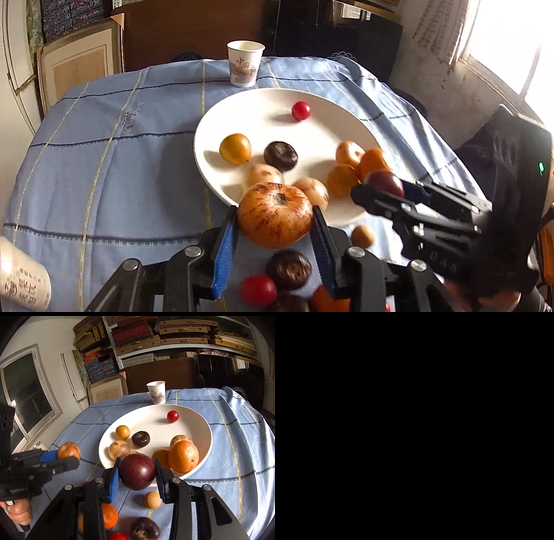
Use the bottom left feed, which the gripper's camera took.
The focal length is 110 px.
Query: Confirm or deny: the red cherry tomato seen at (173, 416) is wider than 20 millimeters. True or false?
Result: true
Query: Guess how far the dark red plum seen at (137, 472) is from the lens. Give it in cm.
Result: About 9.4 centimeters.
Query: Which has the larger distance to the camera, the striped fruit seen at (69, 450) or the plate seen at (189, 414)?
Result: The plate, by depth.
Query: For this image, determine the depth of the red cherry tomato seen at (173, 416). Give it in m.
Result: About 0.266 meters from the camera.
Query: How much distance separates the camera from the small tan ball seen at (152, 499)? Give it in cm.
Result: It's about 13.0 centimeters away.
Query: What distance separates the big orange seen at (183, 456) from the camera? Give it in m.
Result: Estimated at 0.133 meters.
